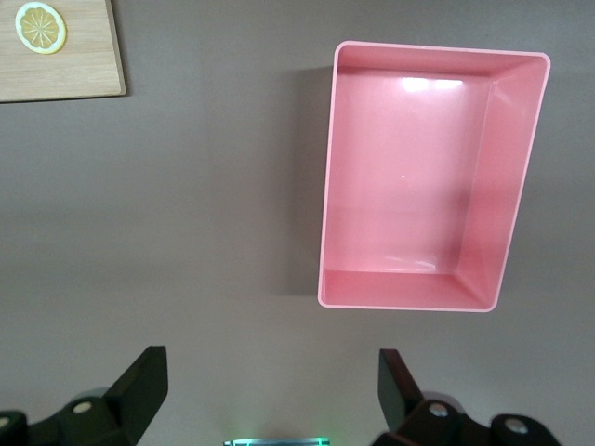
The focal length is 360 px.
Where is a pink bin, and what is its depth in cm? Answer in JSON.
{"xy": [432, 127], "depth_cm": 51.1}
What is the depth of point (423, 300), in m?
0.498
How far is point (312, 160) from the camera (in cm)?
52.1
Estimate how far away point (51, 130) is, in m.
0.502
